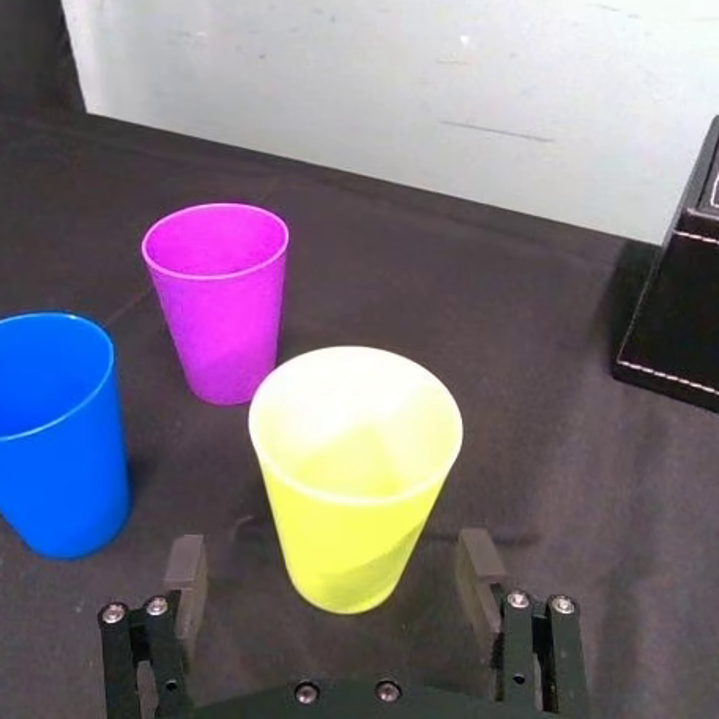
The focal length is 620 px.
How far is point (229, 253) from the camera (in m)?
0.305
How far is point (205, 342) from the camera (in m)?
0.275
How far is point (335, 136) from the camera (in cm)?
79.2
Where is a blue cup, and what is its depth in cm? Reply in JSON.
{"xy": [18, 398], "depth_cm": 24.4}
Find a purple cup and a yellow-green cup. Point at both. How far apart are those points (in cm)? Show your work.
Purple cup: pixel (213, 256), depth ~ 30.5 cm
Yellow-green cup: pixel (357, 429), depth ~ 22.6 cm
Offset across the image ~ 9.7 cm
Depth offset = 30.5 - 22.6 = 7.9 cm
Distance = sqrt(offset across the image**2 + depth offset**2) = sqrt(9.7**2 + 7.9**2) = 12.5 cm
